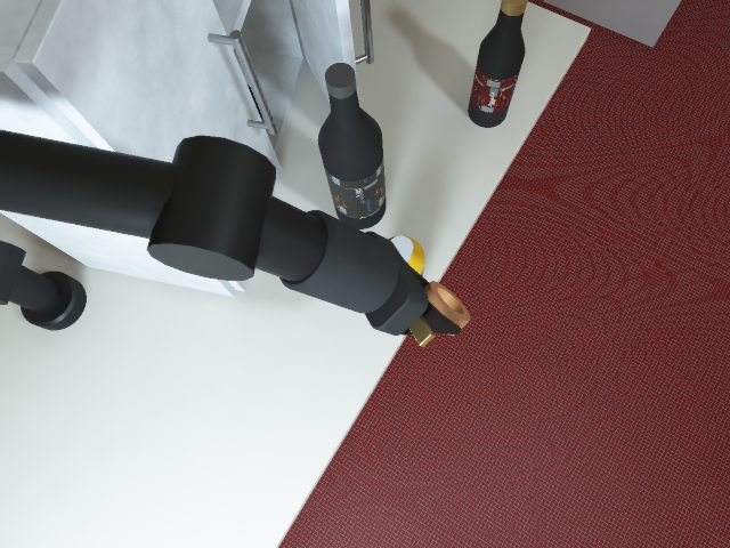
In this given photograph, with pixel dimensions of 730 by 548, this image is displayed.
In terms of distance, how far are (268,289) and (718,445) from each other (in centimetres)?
127.2

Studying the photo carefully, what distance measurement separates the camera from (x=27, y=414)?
772 mm

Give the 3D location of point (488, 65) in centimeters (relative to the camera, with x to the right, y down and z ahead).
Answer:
(16.3, -27.3, 74.1)

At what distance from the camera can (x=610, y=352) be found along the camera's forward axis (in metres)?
1.516

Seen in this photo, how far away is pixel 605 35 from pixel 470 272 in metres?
0.931

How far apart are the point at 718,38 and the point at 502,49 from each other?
151.9cm

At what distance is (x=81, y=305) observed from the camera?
2.632 feet

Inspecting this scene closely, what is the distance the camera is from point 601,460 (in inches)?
56.43

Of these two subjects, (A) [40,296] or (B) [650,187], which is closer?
(A) [40,296]

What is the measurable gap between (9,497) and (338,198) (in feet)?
1.912

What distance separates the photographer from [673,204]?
1636 mm

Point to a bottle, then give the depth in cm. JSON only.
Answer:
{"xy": [351, 153], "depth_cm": 63.7}

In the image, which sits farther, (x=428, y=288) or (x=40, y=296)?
(x=40, y=296)

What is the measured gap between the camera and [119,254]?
2.347ft

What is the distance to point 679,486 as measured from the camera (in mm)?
1404

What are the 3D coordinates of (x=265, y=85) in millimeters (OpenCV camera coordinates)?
(-159, -300, 897)

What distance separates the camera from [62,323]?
0.787 metres

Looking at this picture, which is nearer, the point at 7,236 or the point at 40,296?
the point at 40,296
